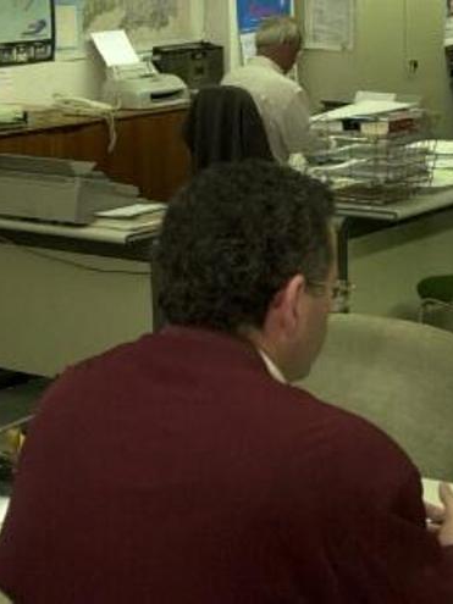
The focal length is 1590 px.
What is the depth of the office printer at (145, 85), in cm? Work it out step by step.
Endpoints: (101, 96), (185, 82)
True span ≈ 38.4 cm
Span in pixels = √((185 − 101)² + (96 − 82)²) = 85 px
Depth = focal length × true span ÷ span in pixels = 1590 × 38.4 ÷ 85 = 718.3 cm
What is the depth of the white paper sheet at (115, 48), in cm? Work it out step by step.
Endpoints: (89, 34), (140, 61)
True span ≈ 26.6 cm
Span in pixels = √((140 − 89)² + (61 − 34)²) = 58 px
Depth = focal length × true span ÷ span in pixels = 1590 × 26.6 ÷ 58 = 729.2 cm
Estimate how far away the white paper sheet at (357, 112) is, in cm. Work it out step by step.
Endpoints: (313, 120), (411, 103)
True span ≈ 33.0 cm
Span in pixels = √((411 − 313)² + (120 − 103)²) = 99 px
Depth = focal length × true span ÷ span in pixels = 1590 × 33.0 ÷ 99 = 530.0 cm
